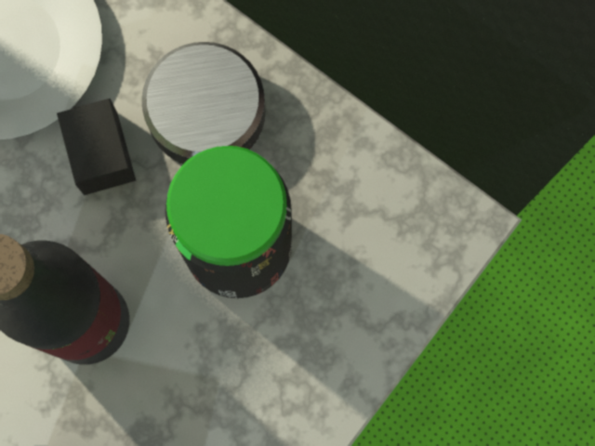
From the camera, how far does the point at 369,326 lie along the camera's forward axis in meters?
0.733

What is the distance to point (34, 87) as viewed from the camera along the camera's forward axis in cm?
76.4

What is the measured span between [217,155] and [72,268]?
4.18 inches

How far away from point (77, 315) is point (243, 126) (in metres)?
0.200

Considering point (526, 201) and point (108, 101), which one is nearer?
point (108, 101)

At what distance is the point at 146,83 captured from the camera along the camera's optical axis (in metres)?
0.735

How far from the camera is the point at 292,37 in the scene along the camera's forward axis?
3.884 feet

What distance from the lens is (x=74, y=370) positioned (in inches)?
28.59

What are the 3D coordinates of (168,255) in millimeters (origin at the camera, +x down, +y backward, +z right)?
(23, -743, -90)

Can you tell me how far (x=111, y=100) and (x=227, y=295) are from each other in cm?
15.7

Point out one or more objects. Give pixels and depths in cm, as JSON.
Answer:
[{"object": "jar", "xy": [231, 220], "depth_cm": 61.0}, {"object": "block", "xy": [96, 147], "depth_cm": 72.4}]

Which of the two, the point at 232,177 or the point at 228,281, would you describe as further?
the point at 228,281

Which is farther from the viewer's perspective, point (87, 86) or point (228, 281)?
point (87, 86)

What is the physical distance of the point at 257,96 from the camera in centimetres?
73.1

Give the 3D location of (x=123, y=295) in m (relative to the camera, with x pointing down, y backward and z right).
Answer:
(0.051, -0.737, -0.121)

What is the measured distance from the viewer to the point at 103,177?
2.374 ft

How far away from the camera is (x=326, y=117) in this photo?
765 mm

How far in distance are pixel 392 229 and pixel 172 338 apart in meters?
0.171
